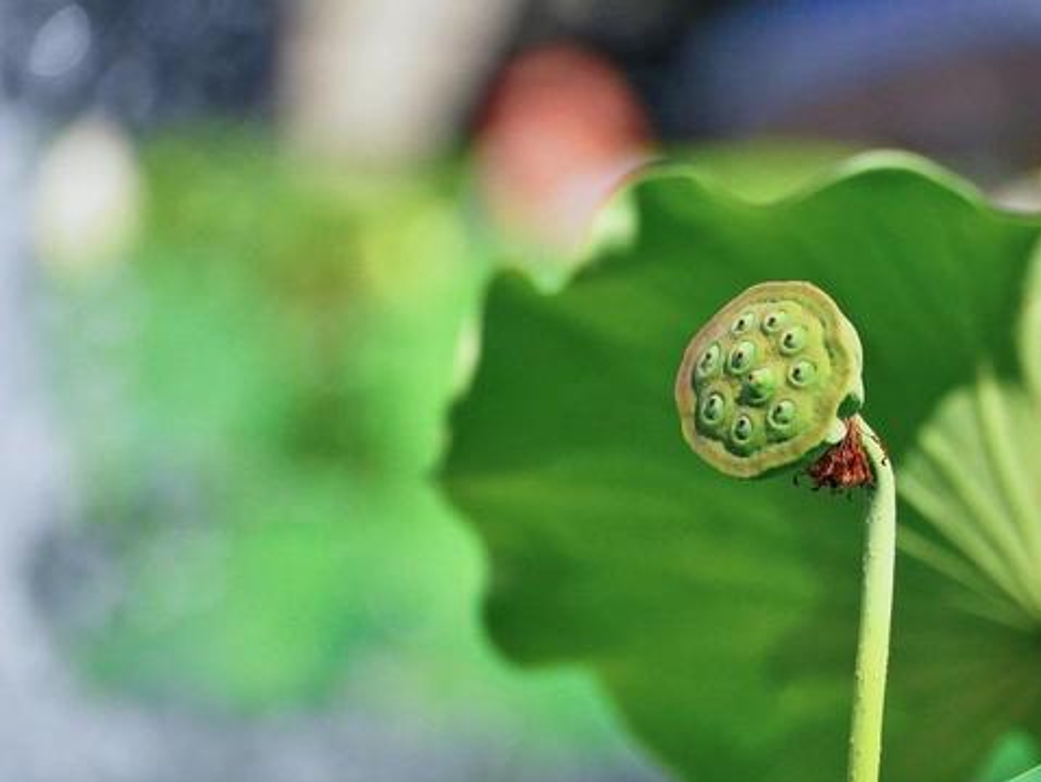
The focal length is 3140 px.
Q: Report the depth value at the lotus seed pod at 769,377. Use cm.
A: 107.2 cm
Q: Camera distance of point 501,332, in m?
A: 1.412 m
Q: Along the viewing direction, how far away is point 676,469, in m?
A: 1.368 m
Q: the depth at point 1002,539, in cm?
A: 132.7 cm
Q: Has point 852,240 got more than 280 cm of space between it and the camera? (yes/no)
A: no
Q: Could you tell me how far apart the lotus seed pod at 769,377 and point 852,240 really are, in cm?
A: 24.7 cm
